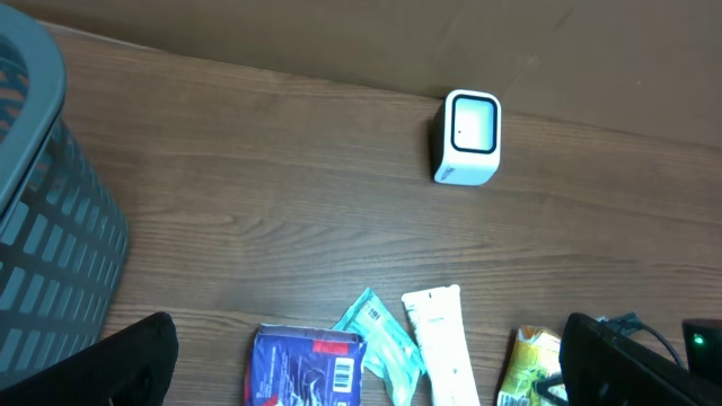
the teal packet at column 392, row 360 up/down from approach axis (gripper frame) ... down 28.5 cm
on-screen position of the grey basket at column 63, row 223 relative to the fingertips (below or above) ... above
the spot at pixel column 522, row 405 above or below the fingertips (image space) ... below
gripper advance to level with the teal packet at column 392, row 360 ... 23.7 cm
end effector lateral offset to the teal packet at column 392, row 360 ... right 3.5 cm
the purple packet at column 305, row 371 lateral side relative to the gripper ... left
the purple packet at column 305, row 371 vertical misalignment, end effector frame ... down 25.0 cm
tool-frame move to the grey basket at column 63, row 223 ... left 22.9 cm; down 6.4 cm; forward 17.2 cm
